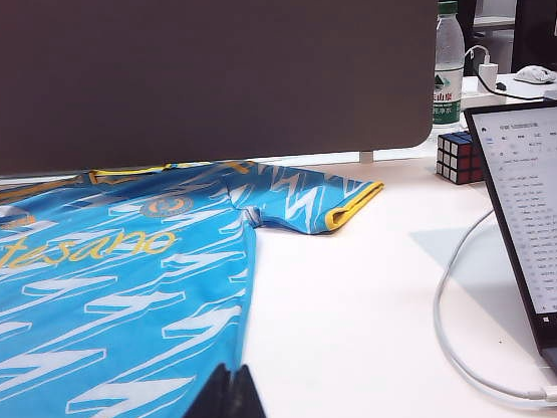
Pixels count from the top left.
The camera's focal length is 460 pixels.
Q1. For this image, determine the depth of the jersey at (84, 298). In mm, please.
A1. 453 mm

Q2. Find the depth of the spot at (260, 54). In mm, please.
A2. 680 mm

Q3. Is the spot at (554, 148) nearer to the point the photo was taken from than the spot at (101, 229)? Return a boolean.
A3. True

Q4. which is deeper the open laptop at (545, 218) or the spot at (100, 20)
A4. The spot at (100, 20)

Q5. How far into the scene is the spot at (55, 292), counting from the camera (mm)?
A5. 466 mm

